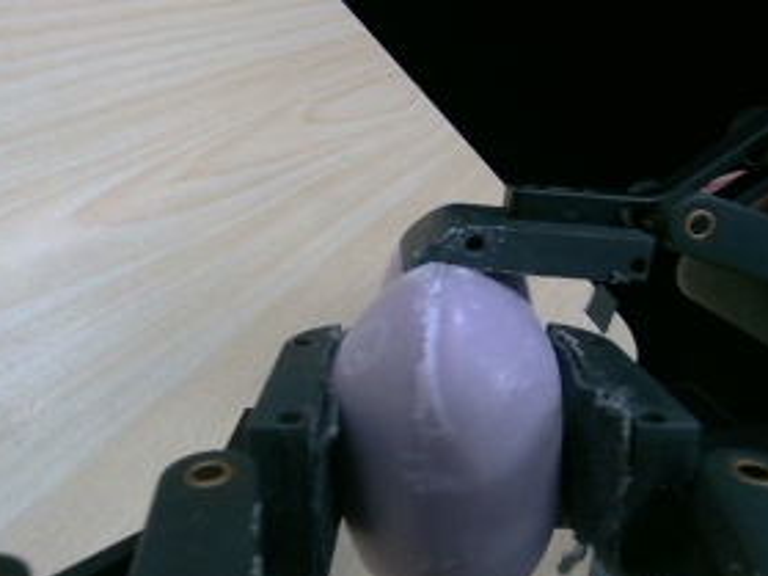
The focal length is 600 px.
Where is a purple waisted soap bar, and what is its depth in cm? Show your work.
Position in the image: (447, 367)
Edges: (348, 455), (559, 436)
Span in pixels = √((559 - 348)² + (455 - 436)²) = 212 px
Actual span ≈ 2.8 cm
Depth = focal length × actual span / span in pixels = 600 × 2.8 / 212 = 7.9 cm
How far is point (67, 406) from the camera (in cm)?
17.6
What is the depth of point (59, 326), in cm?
18.5
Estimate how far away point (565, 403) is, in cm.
8.5
